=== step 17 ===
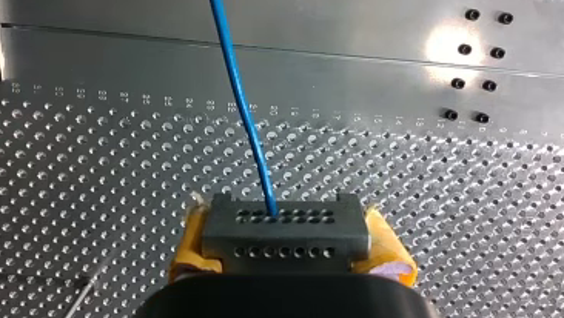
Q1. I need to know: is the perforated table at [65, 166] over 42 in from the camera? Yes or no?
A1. No.

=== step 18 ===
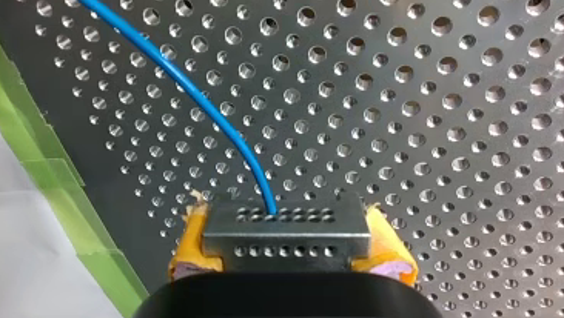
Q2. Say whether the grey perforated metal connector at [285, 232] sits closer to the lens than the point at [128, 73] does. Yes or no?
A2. Yes.

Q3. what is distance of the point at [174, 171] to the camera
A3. The point at [174, 171] lies at roughly 12.1 in from the camera.

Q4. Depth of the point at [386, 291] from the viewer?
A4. Looking through the camera, the point at [386, 291] is about 3.1 in away.

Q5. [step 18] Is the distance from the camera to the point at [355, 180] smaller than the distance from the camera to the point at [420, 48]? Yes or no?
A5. No.

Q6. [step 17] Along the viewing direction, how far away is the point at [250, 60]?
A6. From the look of it, the point at [250, 60] is 16.7 in from the camera.

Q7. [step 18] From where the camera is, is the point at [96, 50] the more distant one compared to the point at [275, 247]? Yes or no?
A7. Yes.

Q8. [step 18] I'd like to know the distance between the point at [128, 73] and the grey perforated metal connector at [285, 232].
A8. distance from the point at [128, 73] to the grey perforated metal connector at [285, 232] is roughly 7.8 in

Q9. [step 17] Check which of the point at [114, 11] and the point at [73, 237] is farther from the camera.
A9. Measured from the camera, the farther of the point at [114, 11] and the point at [73, 237] is the point at [73, 237].

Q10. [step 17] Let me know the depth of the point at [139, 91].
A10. The point at [139, 91] lies at roughly 17.0 in from the camera.

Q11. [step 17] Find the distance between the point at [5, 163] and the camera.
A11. The camera's distance to the point at [5, 163] comes out to 17.8 in.

